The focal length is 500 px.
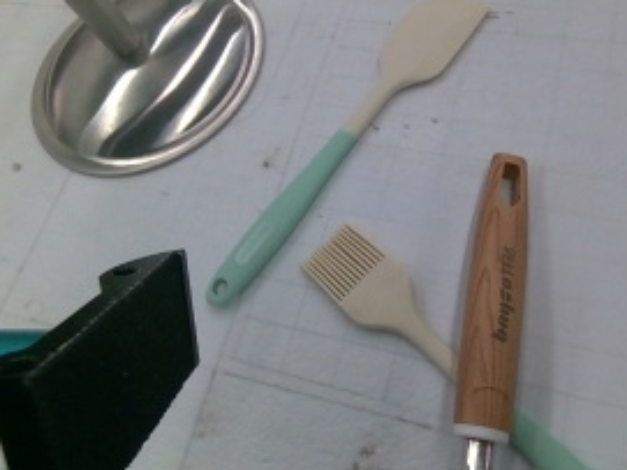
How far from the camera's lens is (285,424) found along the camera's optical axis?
0.21 metres

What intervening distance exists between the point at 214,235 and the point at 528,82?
17.5cm

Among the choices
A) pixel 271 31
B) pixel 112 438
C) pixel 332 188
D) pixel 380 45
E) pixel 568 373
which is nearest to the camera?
pixel 112 438

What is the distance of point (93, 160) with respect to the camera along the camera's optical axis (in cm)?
29.5

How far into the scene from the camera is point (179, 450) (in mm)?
222

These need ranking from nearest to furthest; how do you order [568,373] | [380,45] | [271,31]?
[568,373], [380,45], [271,31]

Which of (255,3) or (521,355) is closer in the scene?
(521,355)

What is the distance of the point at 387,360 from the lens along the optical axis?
0.688 ft

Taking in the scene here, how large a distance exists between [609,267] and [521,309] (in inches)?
1.90

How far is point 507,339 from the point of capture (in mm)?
177

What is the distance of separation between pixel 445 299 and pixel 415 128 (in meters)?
0.09

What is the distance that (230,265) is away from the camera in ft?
0.79

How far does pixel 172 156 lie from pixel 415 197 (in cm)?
13.4

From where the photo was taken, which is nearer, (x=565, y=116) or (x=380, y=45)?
(x=565, y=116)

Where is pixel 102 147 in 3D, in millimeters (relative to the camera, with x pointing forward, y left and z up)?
(295, 114, 48)

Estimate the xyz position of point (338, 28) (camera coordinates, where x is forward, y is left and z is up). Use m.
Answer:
(0.289, -0.015, 0.118)

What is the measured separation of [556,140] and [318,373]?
0.15 metres

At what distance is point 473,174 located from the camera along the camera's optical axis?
0.23 meters

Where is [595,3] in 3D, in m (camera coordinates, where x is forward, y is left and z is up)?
(0.248, -0.149, 0.123)

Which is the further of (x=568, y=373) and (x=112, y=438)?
(x=568, y=373)

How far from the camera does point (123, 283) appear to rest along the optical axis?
0.09 metres

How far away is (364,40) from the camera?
0.28 meters

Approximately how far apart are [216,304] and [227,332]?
1.4cm
